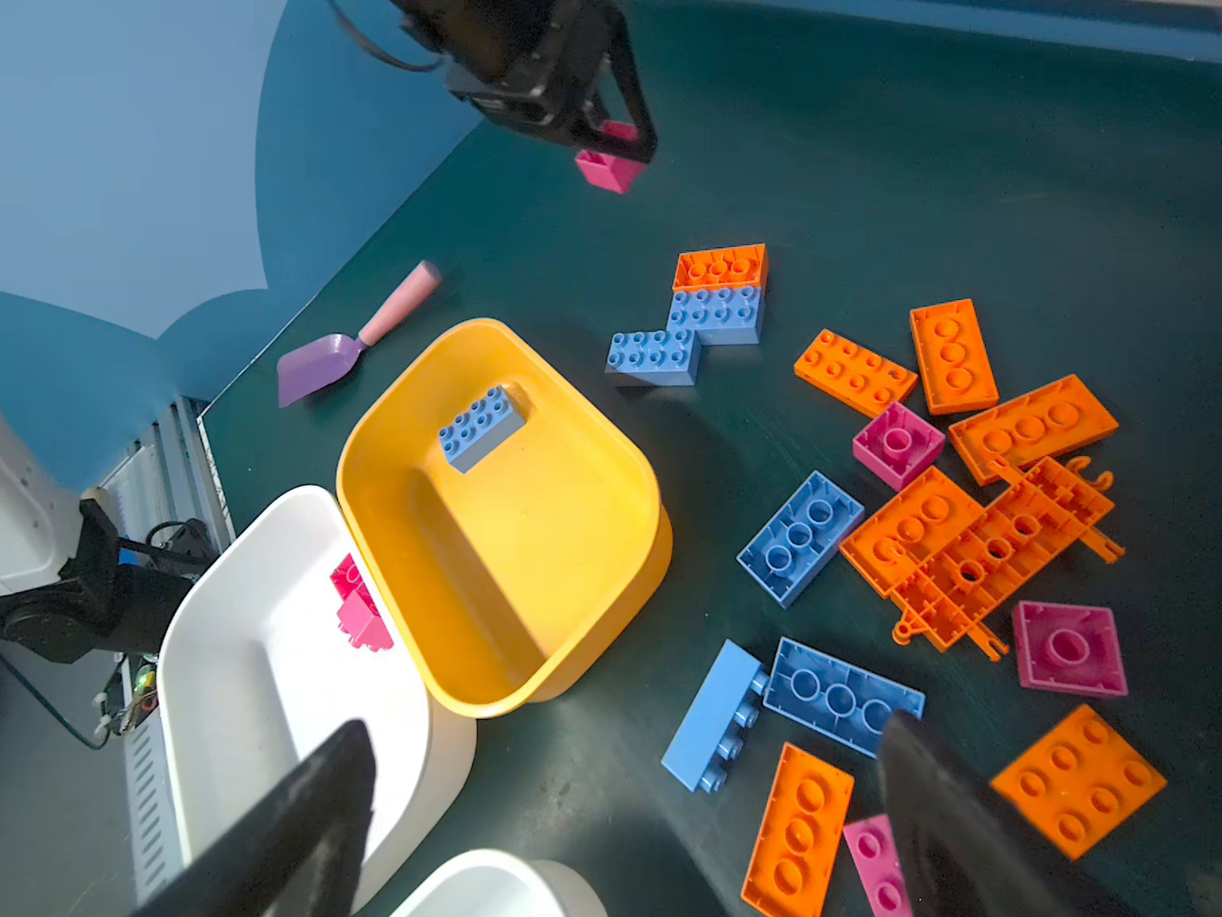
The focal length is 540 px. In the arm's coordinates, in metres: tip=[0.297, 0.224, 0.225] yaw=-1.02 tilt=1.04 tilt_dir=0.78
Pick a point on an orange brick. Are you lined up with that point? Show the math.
Orange brick: pixel (809, 793)
Where the gripper would land if lowered straight down: (765, 761)
Gap right in the image ≈ 0.020 m
Gap up in the image ≈ -0.012 m
Image right, in the arm's axes = (cos(yaw), sin(yaw)) = (cos(-1.02), sin(-1.02)) = (0.523, -0.852)
Image up, in the arm's axes = (-sin(yaw), cos(yaw)) = (0.852, 0.523)
Move = gap right × image right + gap up × image up = 0.020 × (0.523, -0.852) + (-0.012) × (0.852, 0.523) = (0.000, -0.023) m
New position = tip + move = (0.297, 0.224) + (0.000, -0.023) = (0.297, 0.201) m
Length of the move = √(0.000² + (-0.023)²) = 0.023 m
Lined up (within 0.02 m)? 0.023 ≥ 0.02, so no
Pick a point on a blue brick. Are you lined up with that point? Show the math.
Blue brick: pixel (782, 558)
Where the gripper would land if lowered straight down: (765, 761)
Gap right in the image ≈ 0.025 m
Gap up in the image ≈ 0.090 m
Image right, in the arm's axes = (cos(yaw), sin(yaw)) = (cos(-1.02), sin(-1.02)) = (0.523, -0.852)
Image up, in the arm's axes = (-sin(yaw), cos(yaw)) = (0.852, 0.523)
Move = gap right × image right + gap up × image up = 0.025 × (0.523, -0.852) + 0.090 × (0.852, 0.523) = (0.090, 0.026) m
New position = tip + move = (0.297, 0.224) + (0.090, 0.026) = (0.387, 0.250) m
Length of the move = √(0.090² + 0.026²) = 0.094 m
Lined up (within 0.02 m)? 0.094 ≥ 0.02, so no
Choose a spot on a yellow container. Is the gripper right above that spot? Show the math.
Yellow container: pixel (517, 554)
Where the gripper would land if lowered straight down: (765, 761)
Gap right in the image ≈ -0.150 m
Gap up in the image ≈ 0.120 m
Image right, in the arm's axes = (cos(yaw), sin(yaw)) = (cos(-1.02), sin(-1.02)) = (0.523, -0.852)
Image up, in the arm's axes = (-sin(yaw), cos(yaw)) = (0.852, 0.523)
Move = gap right × image right + gap up × image up = -0.150 × (0.523, -0.852) + 0.120 × (0.852, 0.523) = (0.024, 0.191) m
New position = tip + move = (0.297, 0.224) + (0.024, 0.191) = (0.321, 0.415) m
Length of the move = √(0.024² + 0.191²) = 0.193 m
Lined up (within 0.02 m)? 0.193 ≥ 0.02, so no
